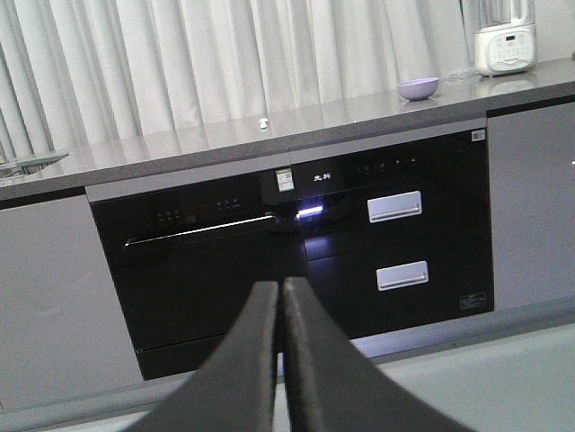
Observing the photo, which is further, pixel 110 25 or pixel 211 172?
pixel 110 25

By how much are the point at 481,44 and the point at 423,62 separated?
0.802 ft

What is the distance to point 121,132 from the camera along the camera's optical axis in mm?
1859

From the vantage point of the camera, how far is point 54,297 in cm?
132.9

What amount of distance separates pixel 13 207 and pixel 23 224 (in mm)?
54

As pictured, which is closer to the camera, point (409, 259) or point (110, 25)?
point (409, 259)

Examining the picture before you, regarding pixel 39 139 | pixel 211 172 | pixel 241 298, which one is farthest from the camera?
pixel 39 139

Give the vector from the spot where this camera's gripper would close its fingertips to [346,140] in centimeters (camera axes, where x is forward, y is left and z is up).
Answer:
(115.5, -19.7, 19.2)

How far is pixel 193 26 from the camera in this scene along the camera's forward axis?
5.732 feet

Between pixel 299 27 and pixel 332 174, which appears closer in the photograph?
pixel 332 174

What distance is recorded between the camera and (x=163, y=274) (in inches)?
52.65

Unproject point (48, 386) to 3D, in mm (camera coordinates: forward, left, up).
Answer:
(1418, 726, -600)

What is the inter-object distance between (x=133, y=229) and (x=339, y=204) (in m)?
0.61

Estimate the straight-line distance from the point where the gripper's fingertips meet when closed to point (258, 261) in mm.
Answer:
1248

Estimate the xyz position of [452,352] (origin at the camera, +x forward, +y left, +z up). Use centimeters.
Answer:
(149.3, -58.2, -51.7)

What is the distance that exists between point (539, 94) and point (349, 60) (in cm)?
77.9

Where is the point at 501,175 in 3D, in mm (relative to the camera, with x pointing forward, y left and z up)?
(1341, -671, 64)

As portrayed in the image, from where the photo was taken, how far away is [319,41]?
1.79 meters

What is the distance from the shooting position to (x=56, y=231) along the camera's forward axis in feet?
4.18

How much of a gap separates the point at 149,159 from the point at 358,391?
1251 millimetres

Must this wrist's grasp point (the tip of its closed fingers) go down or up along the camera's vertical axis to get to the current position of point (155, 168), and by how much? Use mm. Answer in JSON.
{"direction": "up", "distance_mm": 110}

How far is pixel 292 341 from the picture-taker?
9.6 cm

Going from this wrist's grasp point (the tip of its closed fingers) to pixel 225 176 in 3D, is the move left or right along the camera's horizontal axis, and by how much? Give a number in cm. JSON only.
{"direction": "left", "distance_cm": 15.2}

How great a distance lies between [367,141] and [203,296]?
2.229 feet

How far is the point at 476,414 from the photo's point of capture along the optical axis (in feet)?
4.05

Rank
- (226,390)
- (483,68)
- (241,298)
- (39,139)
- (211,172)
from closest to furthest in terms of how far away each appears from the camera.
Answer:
(226,390)
(211,172)
(241,298)
(483,68)
(39,139)

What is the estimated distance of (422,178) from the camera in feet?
4.36
